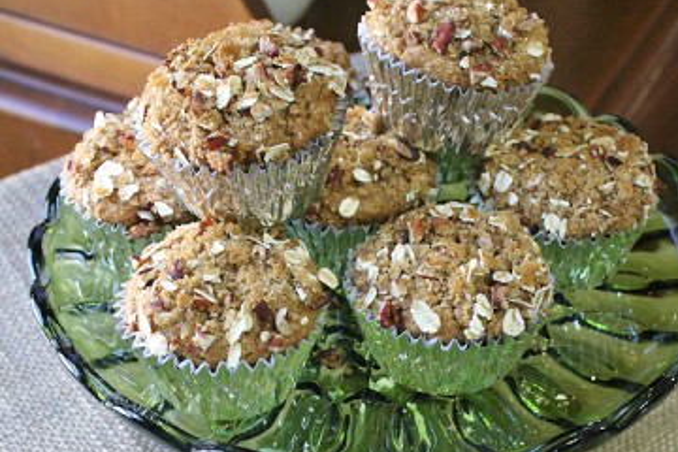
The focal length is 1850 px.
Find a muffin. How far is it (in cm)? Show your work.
Position in the image: (245, 119)
Edges: (161, 170), (347, 57)
Size in pixels = sqrt((347 - 161)^2 + (170 - 57)^2) = 218 px
Real size ≈ 7.7 cm
Depth = focal length * real size / size in pixels = 1850 * 7.7 / 218 = 65.3 cm
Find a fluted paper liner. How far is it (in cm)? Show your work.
Position in the image: (225, 381)
Edges: (121, 334), (292, 387)
Size in pixels = sqrt((292 - 121)^2 + (387 - 334)^2) = 179 px
Real size ≈ 6.2 cm
Depth = focal length * real size / size in pixels = 1850 * 6.2 / 179 = 64.1 cm
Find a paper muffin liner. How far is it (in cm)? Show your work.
Position in the image: (251, 181)
Edges: (172, 187), (324, 174)
Size in pixels = sqrt((324 - 172)^2 + (187 - 174)^2) = 153 px
Real size ≈ 5.5 cm
Depth = focal length * real size / size in pixels = 1850 * 5.5 / 153 = 66.5 cm
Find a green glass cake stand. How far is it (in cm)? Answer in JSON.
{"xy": [387, 428], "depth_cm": 65.5}
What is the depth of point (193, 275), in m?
0.631
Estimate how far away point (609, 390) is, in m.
0.657
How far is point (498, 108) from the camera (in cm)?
68.9
